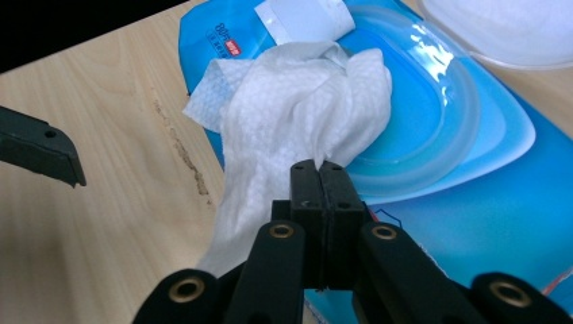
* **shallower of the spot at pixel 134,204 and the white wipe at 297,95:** the white wipe at 297,95
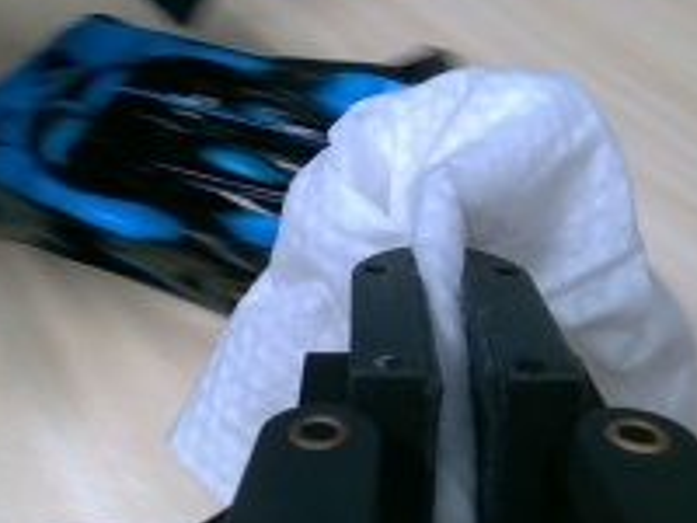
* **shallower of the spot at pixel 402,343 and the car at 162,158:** the spot at pixel 402,343
